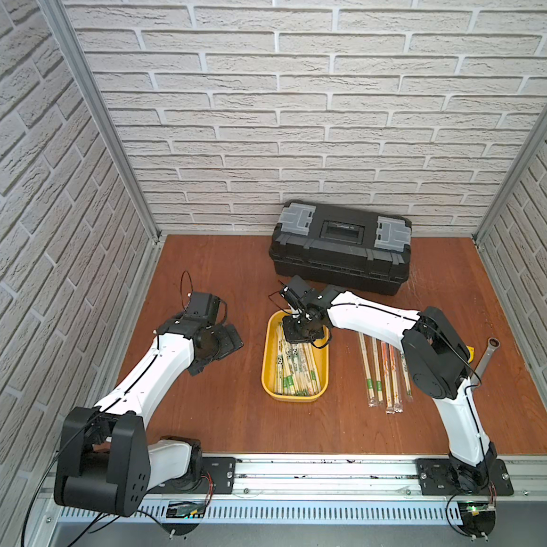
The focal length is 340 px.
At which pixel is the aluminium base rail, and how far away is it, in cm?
(199, 501), 73.9 cm
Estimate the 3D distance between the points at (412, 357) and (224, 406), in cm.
53.1
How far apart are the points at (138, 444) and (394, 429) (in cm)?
61.2
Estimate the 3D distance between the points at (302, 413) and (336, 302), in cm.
34.1
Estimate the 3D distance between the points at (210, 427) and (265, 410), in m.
0.137
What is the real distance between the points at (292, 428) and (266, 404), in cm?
8.8
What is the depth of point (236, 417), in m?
0.842
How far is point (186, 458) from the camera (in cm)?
63.6
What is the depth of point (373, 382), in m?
0.893
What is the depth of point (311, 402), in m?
0.849
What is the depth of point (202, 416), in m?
0.841
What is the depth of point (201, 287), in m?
1.087
